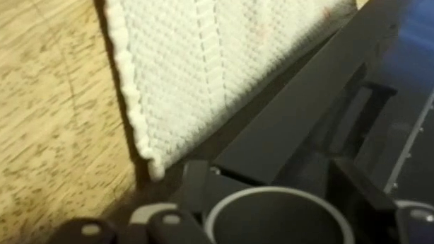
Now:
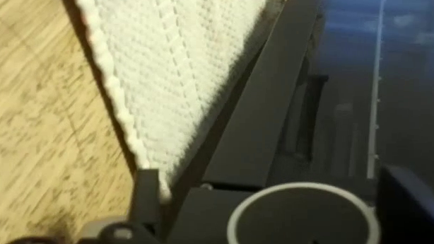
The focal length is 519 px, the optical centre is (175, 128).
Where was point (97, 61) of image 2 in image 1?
[110, 34]
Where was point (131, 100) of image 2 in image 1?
[141, 77]
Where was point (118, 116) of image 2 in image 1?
[123, 89]
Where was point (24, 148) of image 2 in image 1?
[15, 101]
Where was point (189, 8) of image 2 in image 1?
out of view
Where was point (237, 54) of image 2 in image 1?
[282, 49]
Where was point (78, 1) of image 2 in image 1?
out of view
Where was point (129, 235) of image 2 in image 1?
on the gripper
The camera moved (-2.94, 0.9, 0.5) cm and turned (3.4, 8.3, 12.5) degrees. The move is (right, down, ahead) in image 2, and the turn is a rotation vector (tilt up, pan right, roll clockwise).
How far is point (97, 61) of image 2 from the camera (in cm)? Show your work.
Same point in image 1: (110, 34)
Lens distortion: small
Without the rotation = (110, 34) rotated by (-3.4, -8.3, -12.5) degrees = (17, 88)
Parallax in x = 17 − 97 = -80 px
Pixels from centre = 17 − 175 = -158 px
Depth = (focal length × move right − pixels from centre × move ahead) ÷ parallax = (519 × (-2.94) − (-158) × 0.5) ÷ (-80) = (-1525.86 − (-79)) ÷ (-80) = -1446.86 ÷ (-80) = 18.1 cm
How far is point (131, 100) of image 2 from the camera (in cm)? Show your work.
Same point in image 1: (141, 77)
Lens distortion: small
Without the rotation = (141, 77) rotated by (-3.4, -8.3, -12.5) degrees = (58, 124)
Parallax in x = 58 − 131 = -73 px
Pixels from centre = 58 − 175 = -117 px
Depth = (focal length × move right − pixels from centre × move ahead) ÷ parallax = (519 × (-2.94) − (-117) × 0.5) ÷ (-73) = (-1525.86 − (-58.5)) ÷ (-73) = -1467.36 ÷ (-73) = 20.1 cm
